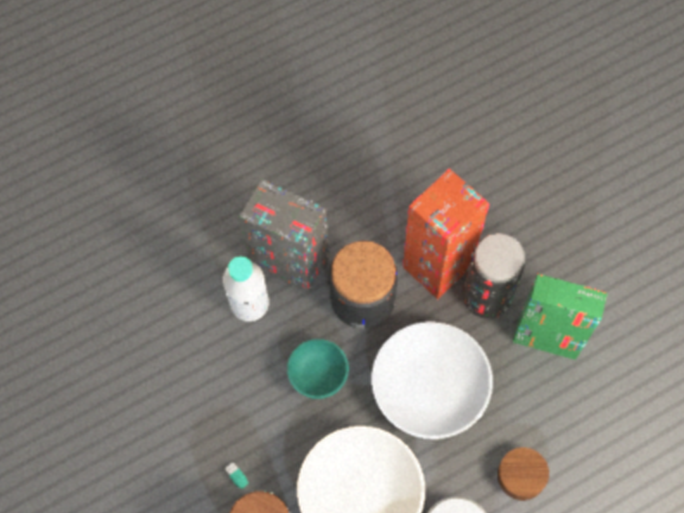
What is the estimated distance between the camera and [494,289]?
145.2 cm

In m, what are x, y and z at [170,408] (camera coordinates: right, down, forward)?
(-0.229, 0.203, 1.526)

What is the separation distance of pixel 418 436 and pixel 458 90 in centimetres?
53.3

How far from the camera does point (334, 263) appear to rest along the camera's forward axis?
4.852ft

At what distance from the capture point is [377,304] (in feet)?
4.851

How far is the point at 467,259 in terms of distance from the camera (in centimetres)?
154.0

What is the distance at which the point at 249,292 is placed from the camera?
1479 mm

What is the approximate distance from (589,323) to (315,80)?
1.881 feet

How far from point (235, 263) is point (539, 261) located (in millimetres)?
434

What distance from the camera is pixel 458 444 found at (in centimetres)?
150.4

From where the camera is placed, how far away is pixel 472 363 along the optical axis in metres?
1.527

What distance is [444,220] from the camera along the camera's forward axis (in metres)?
1.391

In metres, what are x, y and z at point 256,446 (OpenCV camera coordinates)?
(-0.113, 0.250, 1.506)
